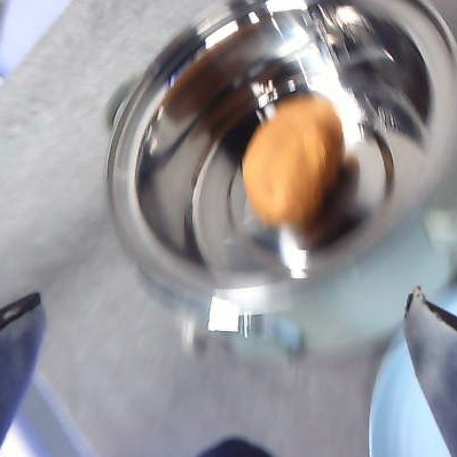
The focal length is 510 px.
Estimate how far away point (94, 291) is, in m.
0.504
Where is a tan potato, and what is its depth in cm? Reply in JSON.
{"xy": [293, 157], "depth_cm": 34.4}
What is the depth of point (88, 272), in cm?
51.9
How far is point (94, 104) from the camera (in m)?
0.635
